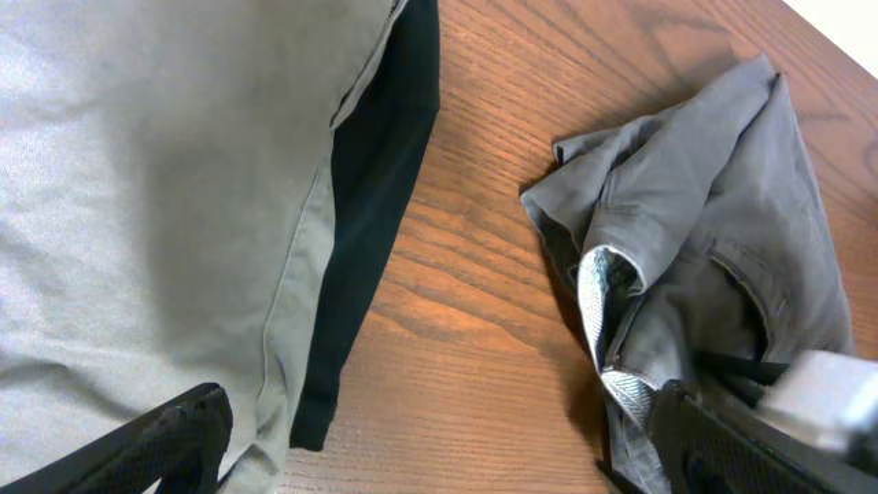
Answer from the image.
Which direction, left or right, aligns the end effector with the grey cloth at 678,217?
Right.
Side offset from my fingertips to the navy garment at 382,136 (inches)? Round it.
1 inch to the left.
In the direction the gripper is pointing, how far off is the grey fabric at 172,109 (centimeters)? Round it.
About 10 centimeters.
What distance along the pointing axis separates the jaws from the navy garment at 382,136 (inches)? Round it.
About 6 inches.
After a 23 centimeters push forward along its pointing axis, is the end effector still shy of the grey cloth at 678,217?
No.
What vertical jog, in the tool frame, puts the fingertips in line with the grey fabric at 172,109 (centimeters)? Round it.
Shift 5 centimeters up.
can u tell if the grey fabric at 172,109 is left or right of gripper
Left.
